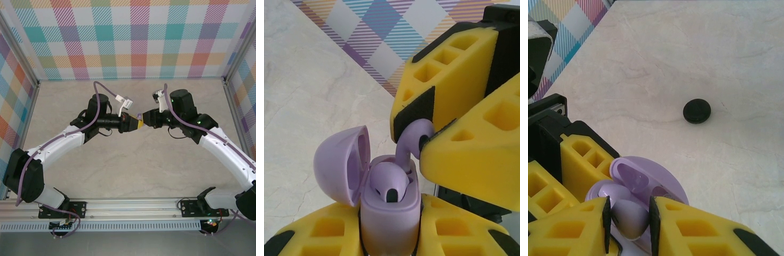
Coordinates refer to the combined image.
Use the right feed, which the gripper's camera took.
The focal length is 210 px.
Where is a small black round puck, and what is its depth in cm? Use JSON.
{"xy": [697, 111], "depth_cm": 37.7}
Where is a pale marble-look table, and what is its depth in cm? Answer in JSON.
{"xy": [735, 63], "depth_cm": 40.3}
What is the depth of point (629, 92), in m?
0.50
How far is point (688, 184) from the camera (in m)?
0.35
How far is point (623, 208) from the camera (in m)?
0.09
